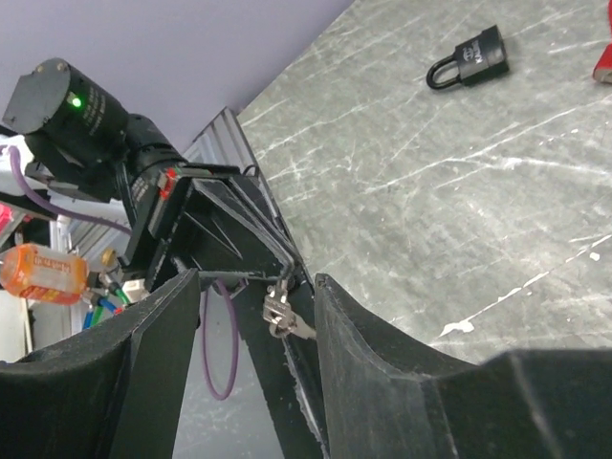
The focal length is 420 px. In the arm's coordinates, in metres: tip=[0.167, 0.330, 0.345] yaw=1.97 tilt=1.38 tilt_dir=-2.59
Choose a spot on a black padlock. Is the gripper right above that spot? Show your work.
Black padlock: pixel (481, 57)
Going straight down, the gripper lands at: (487, 370)
Error right in the image ≈ 0.071 m
Error up in the image ≈ 0.326 m
Image right, in the arm's axes = (cos(yaw), sin(yaw)) = (cos(1.97), sin(1.97)) = (-0.389, 0.921)
Image up, in the arm's axes = (-sin(yaw), cos(yaw)) = (-0.921, -0.389)
Move = error right × image right + error up × image up = 0.071 × (-0.389, 0.921) + 0.326 × (-0.921, -0.389) = (-0.328, -0.061) m
Target = tip + move = (0.167, 0.330) + (-0.328, -0.061) = (-0.161, 0.269) m
Length of the move = √((-0.328)² + (-0.061)²) = 0.334 m
Lined up (within 0.02 m)? 0.334 ≥ 0.02, so no
